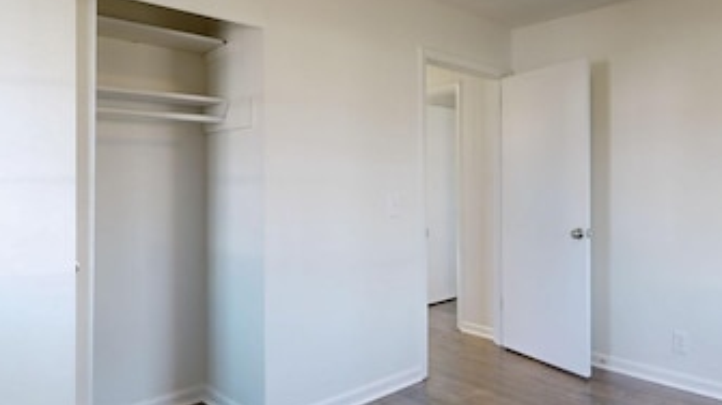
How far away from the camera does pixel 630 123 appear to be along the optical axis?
313cm

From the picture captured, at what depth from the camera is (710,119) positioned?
2717 millimetres

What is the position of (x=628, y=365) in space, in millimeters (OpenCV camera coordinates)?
(1751, 1064, 3212)

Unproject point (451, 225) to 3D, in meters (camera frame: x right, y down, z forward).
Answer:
(1.05, 0.24, 5.78)

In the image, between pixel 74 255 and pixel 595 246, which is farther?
pixel 595 246

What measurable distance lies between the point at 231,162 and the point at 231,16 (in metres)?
0.76

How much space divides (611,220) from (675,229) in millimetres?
438

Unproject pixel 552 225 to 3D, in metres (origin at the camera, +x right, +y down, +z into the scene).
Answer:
(1.32, 0.15, 3.43)

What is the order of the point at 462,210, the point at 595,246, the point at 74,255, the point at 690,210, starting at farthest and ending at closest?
the point at 462,210 → the point at 595,246 → the point at 690,210 → the point at 74,255

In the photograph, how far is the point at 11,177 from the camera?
2.20m

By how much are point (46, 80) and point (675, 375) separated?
3.46 metres

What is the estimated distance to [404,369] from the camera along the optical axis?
3322 millimetres

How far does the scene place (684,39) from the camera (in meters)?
2.83

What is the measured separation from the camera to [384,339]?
127 inches

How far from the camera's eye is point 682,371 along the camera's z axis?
115 inches

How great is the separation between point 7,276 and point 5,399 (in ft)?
1.42

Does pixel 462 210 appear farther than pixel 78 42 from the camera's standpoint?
Yes

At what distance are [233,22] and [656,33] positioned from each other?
2.43 meters

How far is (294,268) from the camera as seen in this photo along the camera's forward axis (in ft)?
9.37

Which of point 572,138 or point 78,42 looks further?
point 572,138

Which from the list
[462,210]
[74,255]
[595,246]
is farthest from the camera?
[462,210]

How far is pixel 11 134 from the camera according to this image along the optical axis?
2185 mm

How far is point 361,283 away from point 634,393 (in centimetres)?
174
